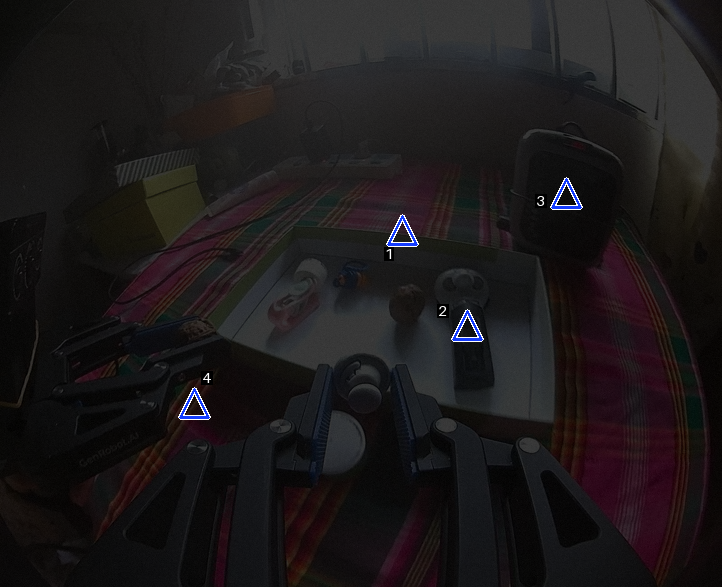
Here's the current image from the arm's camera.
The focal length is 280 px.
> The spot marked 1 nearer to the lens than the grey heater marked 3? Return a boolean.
false
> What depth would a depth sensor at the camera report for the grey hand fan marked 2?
7.0 in
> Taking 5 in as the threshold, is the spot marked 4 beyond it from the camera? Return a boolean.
true
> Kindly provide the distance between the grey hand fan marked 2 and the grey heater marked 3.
6.6 in
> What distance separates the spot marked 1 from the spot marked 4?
10.9 in
